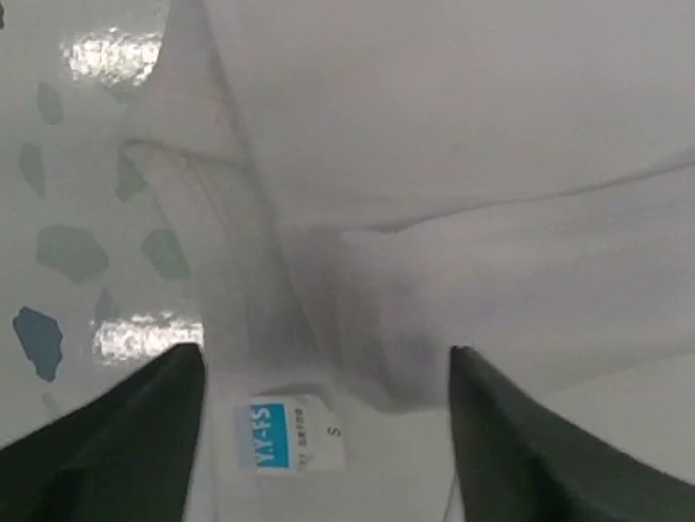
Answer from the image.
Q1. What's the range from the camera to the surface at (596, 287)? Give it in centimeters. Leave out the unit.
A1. 19.3

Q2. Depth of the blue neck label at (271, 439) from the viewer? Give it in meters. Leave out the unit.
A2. 0.204

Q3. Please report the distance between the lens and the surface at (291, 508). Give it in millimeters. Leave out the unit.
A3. 209

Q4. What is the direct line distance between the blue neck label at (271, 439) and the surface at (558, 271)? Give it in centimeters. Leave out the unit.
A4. 9.5

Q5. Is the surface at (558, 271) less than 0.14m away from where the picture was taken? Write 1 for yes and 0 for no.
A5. 0

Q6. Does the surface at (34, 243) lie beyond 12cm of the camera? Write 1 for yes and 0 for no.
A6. 1

